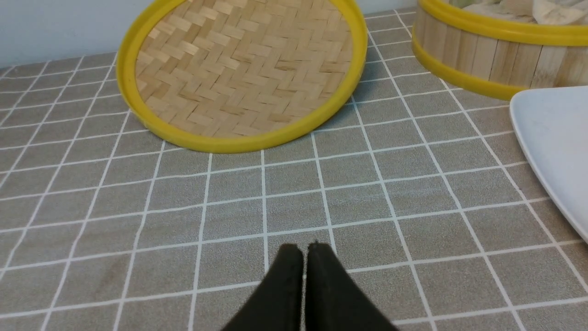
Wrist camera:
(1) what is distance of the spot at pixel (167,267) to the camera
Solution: 285 mm
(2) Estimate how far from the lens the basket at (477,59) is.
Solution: 390 mm
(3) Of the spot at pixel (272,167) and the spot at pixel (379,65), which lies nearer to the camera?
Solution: The spot at pixel (272,167)
